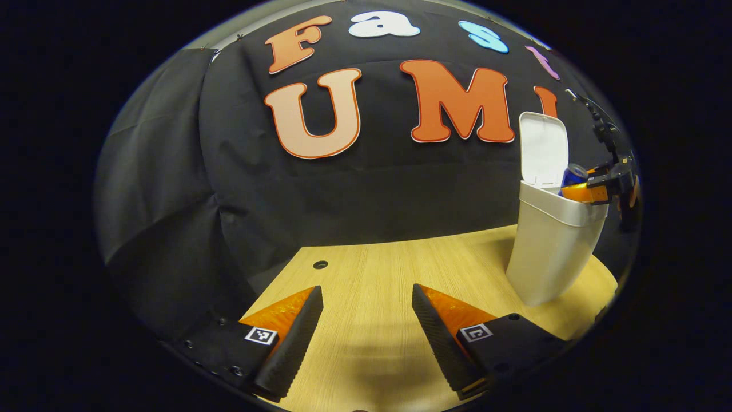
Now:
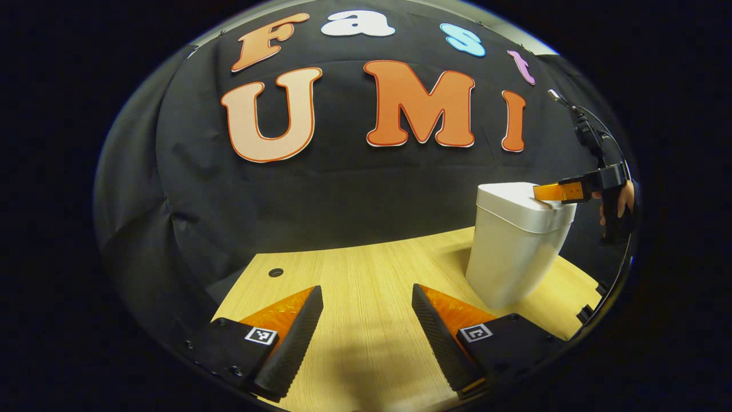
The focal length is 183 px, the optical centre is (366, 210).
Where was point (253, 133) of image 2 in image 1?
[300, 131]
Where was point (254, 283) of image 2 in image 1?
[297, 275]
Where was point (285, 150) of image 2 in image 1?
[333, 147]
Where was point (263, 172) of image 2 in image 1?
[311, 168]
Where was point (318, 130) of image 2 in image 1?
[364, 128]
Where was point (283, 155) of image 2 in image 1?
[332, 152]
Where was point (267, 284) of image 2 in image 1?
[310, 276]
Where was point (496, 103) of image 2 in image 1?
[530, 99]
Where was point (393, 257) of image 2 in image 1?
[437, 252]
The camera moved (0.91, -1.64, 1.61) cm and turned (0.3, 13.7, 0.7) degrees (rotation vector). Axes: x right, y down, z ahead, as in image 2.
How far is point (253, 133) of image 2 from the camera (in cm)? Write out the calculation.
In image 1: (300, 131)
Lens distortion: too large to triangulate
Estimated depth ≈ 38.0 cm
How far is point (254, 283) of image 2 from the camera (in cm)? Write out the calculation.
In image 1: (297, 275)
Lens distortion: too large to triangulate
Estimated depth ≈ 48.5 cm
